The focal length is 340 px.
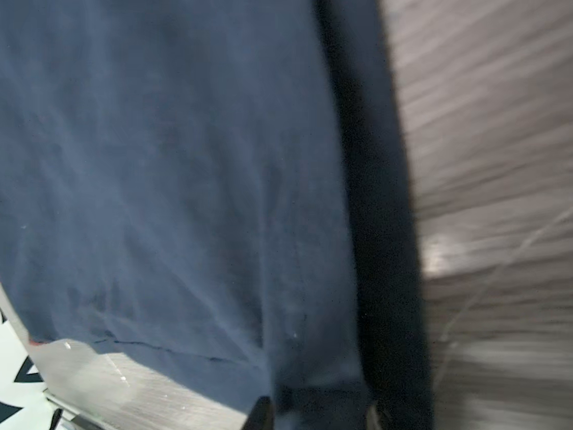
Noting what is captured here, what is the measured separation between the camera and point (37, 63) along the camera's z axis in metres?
0.128

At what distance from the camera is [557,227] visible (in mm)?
60

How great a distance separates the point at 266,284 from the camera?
0.328ft

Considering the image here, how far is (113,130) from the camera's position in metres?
0.109

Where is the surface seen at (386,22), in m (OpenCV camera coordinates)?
(0.020, -0.035, 0.066)

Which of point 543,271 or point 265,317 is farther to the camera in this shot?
point 265,317

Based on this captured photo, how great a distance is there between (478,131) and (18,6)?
5.74 inches

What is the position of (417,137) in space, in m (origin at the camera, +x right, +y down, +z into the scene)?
(0.029, -0.016, 0.072)

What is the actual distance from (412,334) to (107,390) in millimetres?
402

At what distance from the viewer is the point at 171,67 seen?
88 millimetres

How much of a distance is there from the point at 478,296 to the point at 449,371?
0.027m

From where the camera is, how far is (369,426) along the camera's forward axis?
9.1cm

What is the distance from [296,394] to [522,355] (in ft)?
0.209

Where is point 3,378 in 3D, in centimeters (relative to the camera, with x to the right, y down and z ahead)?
(-50.0, 27.4, 67.9)

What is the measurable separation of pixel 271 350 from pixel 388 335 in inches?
1.41

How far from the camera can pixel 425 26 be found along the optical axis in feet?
0.207

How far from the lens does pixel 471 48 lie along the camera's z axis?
6.0cm

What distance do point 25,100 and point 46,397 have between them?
756 millimetres

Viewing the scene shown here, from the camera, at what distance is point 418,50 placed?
0.065m

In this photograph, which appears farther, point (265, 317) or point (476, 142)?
point (265, 317)

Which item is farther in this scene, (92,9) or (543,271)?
(92,9)
